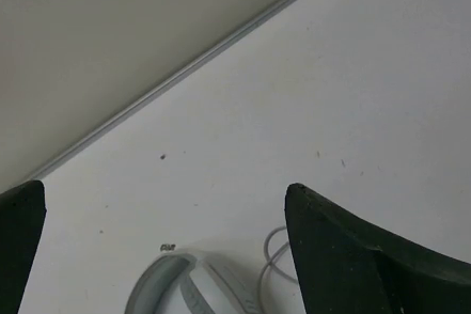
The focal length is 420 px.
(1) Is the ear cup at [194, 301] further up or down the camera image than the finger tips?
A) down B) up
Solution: A
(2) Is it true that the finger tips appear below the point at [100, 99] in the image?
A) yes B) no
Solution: A
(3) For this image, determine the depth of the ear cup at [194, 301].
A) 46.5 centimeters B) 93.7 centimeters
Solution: A
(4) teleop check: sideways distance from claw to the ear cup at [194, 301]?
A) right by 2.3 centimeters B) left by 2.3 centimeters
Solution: A
